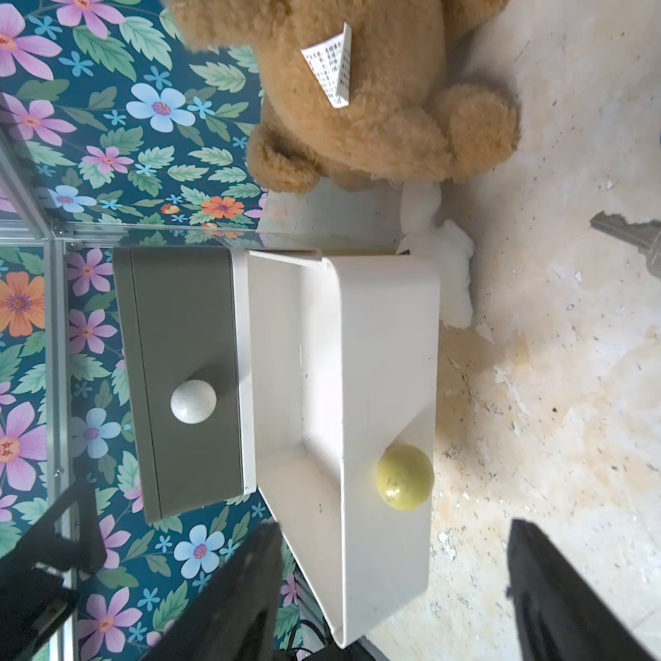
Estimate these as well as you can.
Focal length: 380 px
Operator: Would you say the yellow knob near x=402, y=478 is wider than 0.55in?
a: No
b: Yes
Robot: b: Yes
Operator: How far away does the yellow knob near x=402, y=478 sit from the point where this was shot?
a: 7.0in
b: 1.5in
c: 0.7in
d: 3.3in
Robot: a: 7.0in
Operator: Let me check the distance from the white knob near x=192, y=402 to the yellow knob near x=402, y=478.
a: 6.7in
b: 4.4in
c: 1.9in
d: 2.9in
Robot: a: 6.7in
